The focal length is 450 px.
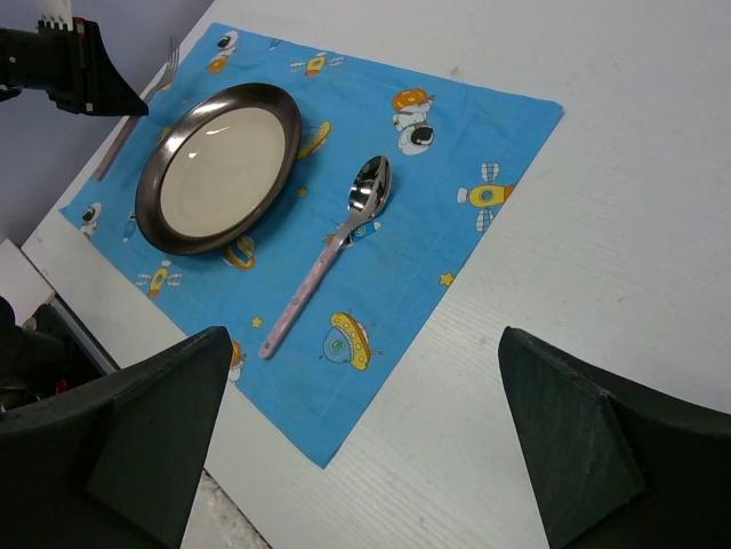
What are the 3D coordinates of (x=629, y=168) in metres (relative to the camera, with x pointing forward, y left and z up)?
(0.339, -0.204, 0.079)

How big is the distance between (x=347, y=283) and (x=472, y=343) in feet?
0.399

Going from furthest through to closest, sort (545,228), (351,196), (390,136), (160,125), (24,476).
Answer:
(160,125)
(390,136)
(351,196)
(545,228)
(24,476)

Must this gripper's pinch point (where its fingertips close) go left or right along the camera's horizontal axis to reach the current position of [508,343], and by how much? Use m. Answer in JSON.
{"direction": "right", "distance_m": 0.045}

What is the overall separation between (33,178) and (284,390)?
22.11 inches

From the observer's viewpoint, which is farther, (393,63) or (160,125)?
(160,125)

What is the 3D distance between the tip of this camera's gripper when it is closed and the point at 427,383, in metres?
0.202

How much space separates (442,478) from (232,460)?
7.02 inches

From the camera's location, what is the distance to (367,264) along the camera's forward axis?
1.299ft

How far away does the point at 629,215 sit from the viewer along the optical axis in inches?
12.80

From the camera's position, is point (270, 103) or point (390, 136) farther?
point (270, 103)

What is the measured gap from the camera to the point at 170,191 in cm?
52.6

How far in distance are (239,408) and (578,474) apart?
344mm

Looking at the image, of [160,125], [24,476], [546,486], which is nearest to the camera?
[24,476]

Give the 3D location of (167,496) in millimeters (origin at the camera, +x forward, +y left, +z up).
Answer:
(104, 45, -52)

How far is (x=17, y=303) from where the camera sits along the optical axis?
1.938 ft

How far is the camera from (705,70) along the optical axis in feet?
1.135

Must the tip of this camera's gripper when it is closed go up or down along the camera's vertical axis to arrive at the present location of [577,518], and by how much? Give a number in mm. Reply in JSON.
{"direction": "down", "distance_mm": 30}

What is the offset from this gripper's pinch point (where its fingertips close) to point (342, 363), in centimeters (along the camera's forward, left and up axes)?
(22.0, 1.6, -5.3)

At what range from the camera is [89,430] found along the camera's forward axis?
0.075 meters

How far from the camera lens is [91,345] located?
0.504m

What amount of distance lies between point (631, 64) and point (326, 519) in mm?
437

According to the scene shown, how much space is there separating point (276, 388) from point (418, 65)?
352 millimetres

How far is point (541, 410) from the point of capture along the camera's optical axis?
11.0 cm

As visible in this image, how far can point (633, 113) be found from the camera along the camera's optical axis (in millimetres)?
355

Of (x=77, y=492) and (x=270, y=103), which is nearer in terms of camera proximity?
(x=77, y=492)

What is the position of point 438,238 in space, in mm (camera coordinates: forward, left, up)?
(378, -64, 29)
